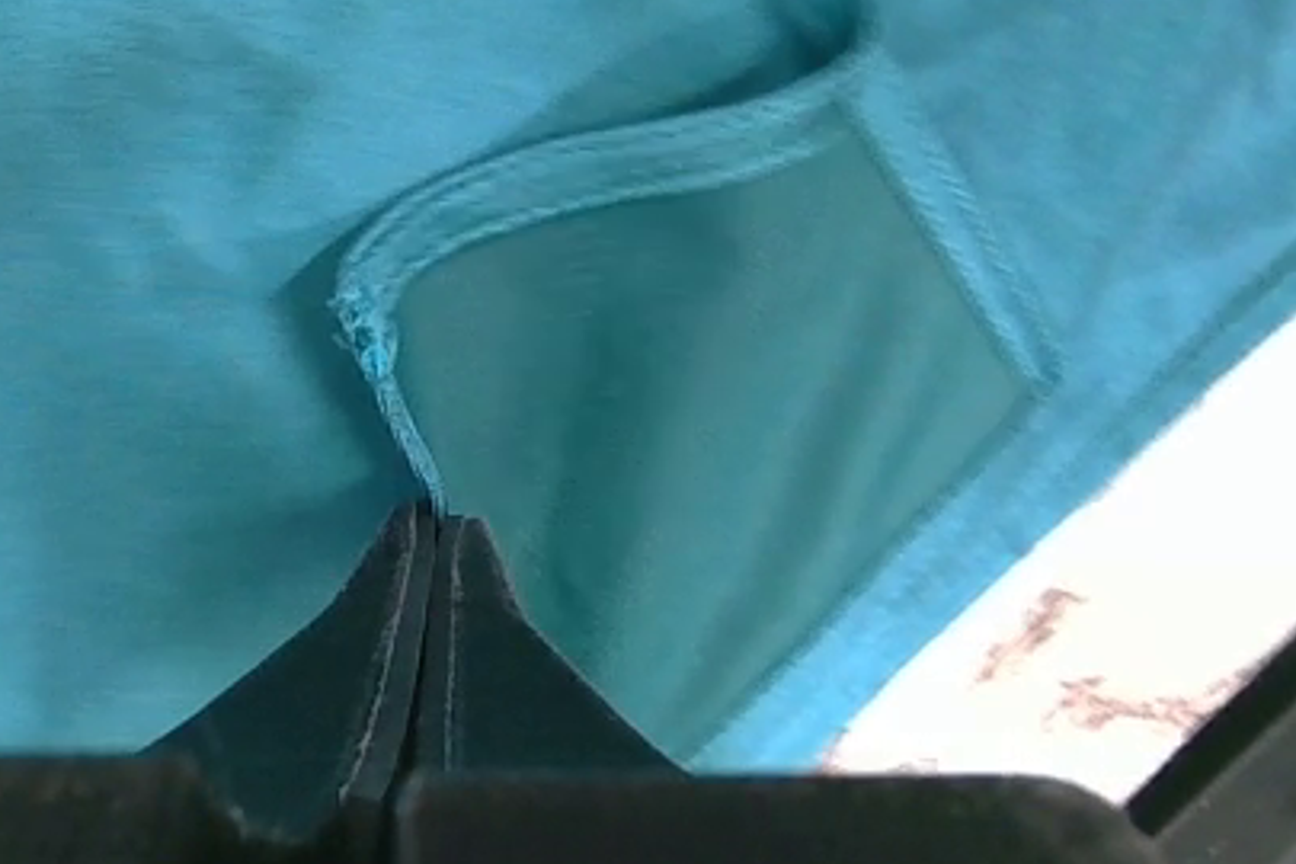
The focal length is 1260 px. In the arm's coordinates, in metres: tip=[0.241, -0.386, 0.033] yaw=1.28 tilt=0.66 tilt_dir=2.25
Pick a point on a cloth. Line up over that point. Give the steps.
Cloth: at (36, 40)
Where the gripper would land: (407, 504)
Error right in the image ≈ -0.038 m
Error up in the image ≈ 0.060 m
Image right, in the arm's axes = (cos(yaw), sin(yaw)) = (cos(1.28), sin(1.28)) = (0.287, 0.958)
Image up, in the arm's axes = (-sin(yaw), cos(yaw)) = (-0.958, 0.287)
Move = error right · image right + error up · image up = -0.038 · (0.287, 0.958) + 0.060 · (-0.958, 0.287) = (-0.068, -0.019) m
Goal = tip + move = (0.241, -0.386) + (-0.068, -0.019) = (0.173, -0.405) m
Length of the move = √((-0.068)² + (-0.019)²) = 0.071 m
Lined up before moving (within 0.02 m)? 0.071 ≥ 0.02, so no
